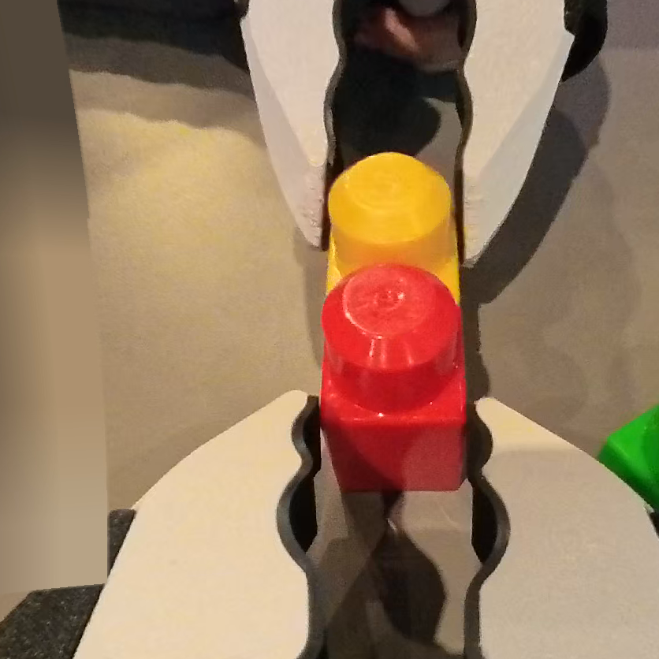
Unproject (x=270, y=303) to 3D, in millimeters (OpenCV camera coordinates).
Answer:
(-17, -6, 205)

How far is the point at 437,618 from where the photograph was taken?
0.457ft

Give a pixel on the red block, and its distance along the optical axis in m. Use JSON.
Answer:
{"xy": [391, 389], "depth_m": 0.125}

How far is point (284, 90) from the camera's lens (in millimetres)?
169

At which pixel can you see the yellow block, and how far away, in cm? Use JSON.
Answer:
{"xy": [389, 206], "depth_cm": 14.1}

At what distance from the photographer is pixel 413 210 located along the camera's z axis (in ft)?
0.461

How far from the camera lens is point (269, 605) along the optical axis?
0.074m

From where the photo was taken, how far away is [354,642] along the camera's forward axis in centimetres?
13.9

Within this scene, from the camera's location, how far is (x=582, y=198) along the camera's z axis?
0.216m

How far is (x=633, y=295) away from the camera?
19.0 cm

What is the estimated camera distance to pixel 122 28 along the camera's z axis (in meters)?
0.305
